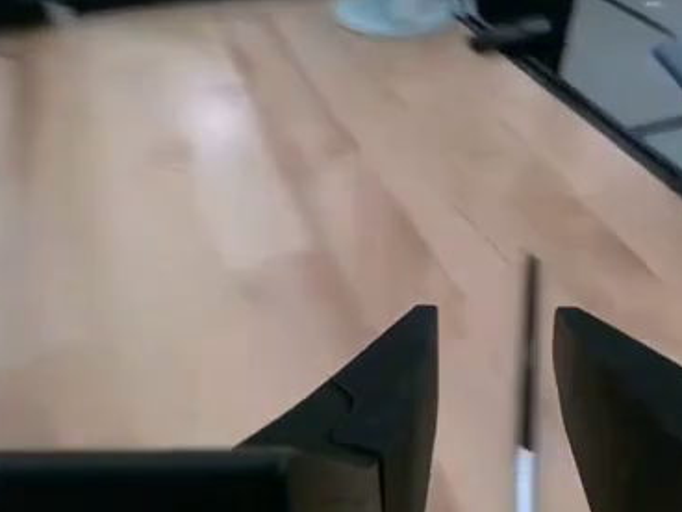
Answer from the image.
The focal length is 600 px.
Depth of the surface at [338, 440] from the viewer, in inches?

About 2.5 in.

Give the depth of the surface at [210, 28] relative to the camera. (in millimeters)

About 507 mm.

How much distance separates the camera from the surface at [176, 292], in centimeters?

About 28.6 cm.

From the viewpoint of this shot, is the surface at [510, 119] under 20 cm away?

No.

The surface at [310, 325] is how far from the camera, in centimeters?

About 26.5 cm.

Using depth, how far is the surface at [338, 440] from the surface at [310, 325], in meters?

About 0.203 m.

